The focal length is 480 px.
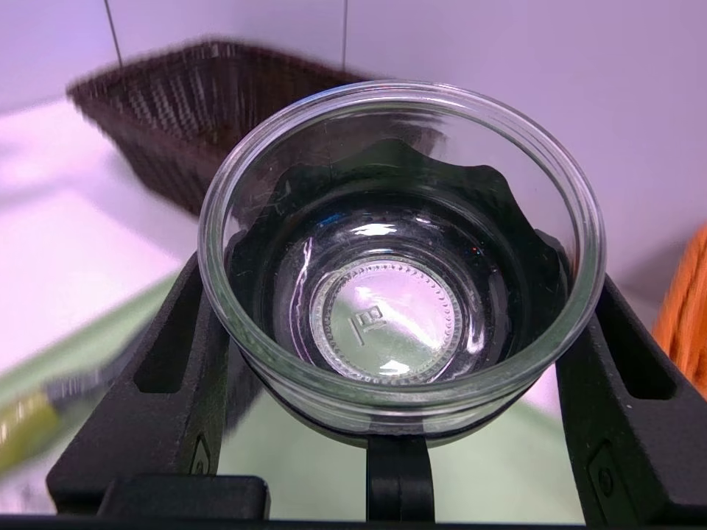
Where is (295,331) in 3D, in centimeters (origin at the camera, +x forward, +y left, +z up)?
(11.8, 1.4, -1.7)

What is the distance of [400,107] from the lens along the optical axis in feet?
0.381

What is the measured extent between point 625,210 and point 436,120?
0.303m

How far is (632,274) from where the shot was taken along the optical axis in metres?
0.380

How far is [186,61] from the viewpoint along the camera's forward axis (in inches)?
19.14

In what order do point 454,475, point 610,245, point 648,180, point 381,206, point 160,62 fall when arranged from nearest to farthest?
point 381,206
point 454,475
point 648,180
point 610,245
point 160,62

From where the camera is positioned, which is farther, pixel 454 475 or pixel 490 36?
pixel 490 36

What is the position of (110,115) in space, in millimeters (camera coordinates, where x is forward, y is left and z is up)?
(363, 188, 116)

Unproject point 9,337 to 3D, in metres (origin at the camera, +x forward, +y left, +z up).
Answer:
(0.318, 0.234, -0.050)

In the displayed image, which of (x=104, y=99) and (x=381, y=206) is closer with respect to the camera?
(x=381, y=206)

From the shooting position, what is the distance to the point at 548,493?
0.256 m

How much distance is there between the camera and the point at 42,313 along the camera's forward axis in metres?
0.335

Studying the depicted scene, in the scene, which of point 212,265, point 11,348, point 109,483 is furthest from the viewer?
point 11,348

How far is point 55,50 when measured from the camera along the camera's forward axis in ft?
1.999

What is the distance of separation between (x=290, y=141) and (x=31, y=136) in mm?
575

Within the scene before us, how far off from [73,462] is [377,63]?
1.377 feet

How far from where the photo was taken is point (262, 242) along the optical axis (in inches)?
4.67

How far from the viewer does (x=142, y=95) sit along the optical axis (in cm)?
45.7

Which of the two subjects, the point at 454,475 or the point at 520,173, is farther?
the point at 454,475

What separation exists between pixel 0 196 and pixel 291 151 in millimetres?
466

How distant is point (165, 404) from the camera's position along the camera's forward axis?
74 millimetres

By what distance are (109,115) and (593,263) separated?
0.378 metres
